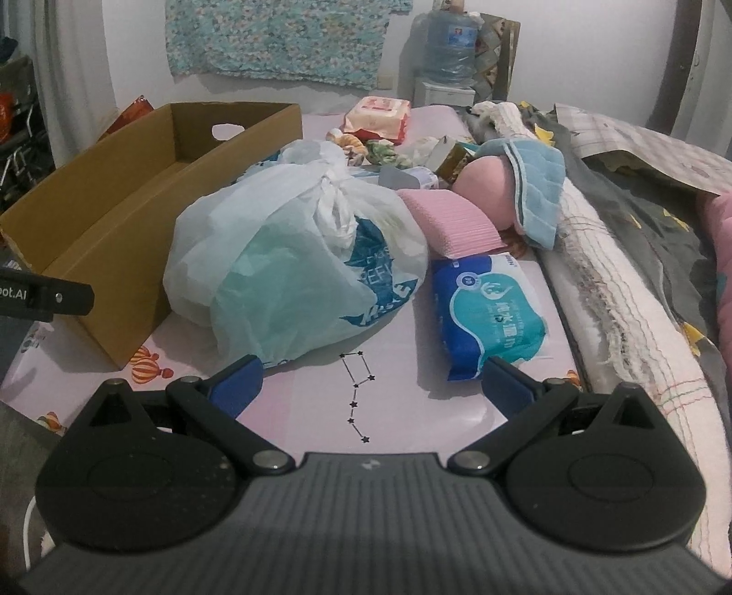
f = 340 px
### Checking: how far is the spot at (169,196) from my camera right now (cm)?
It's about 26.8 cm away.

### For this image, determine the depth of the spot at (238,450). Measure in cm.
6.0 cm.

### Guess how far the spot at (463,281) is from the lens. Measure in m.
The spot at (463,281) sits about 0.302 m away.

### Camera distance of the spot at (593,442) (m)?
Roughly 0.055 m from the viewpoint.

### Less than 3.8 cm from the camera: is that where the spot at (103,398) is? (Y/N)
N

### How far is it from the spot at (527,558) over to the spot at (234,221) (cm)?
My estimate is 24.6 cm.

